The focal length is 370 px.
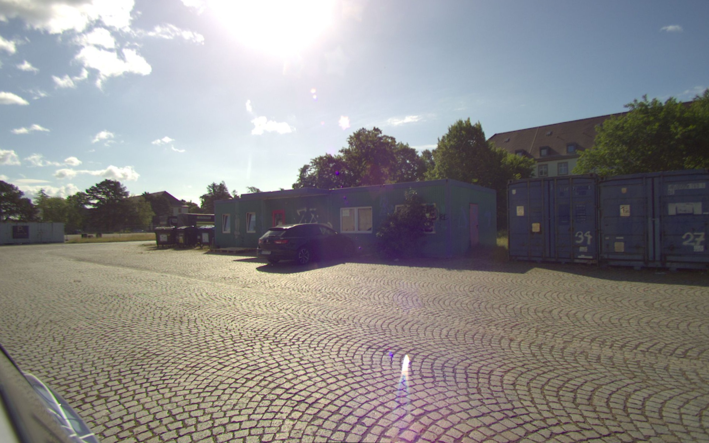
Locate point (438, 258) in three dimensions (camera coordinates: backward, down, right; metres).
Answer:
(-13.25, 1.35, 3.21)

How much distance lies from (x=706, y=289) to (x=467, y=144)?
33.0 metres

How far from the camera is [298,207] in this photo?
18890 millimetres

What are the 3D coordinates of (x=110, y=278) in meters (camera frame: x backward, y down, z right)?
(-10.65, 1.65, -6.88)

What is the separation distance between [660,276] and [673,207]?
96.6 inches

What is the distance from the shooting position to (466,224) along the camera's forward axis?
1528 centimetres

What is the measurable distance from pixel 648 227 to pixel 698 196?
4.06 ft

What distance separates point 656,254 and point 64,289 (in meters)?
14.9

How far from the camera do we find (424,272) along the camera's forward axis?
32.7 feet

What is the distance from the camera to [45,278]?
10669 mm

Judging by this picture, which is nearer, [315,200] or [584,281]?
[584,281]

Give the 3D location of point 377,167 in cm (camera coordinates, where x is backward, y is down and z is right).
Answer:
(-4710, -657, 371)

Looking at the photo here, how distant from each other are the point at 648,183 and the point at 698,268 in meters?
2.37

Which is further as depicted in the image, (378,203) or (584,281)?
(378,203)

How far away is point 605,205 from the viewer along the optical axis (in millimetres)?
10528

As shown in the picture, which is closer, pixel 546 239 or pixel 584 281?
pixel 584 281

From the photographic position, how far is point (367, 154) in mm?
45358

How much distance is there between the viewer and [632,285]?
7.42 metres

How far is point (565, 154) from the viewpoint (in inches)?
2377

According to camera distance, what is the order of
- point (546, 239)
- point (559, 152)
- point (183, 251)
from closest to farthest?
point (546, 239) → point (183, 251) → point (559, 152)

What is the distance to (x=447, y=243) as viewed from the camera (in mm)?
13968

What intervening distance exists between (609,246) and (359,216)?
9.42 meters

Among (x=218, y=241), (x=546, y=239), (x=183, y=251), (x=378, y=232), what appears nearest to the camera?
(x=546, y=239)
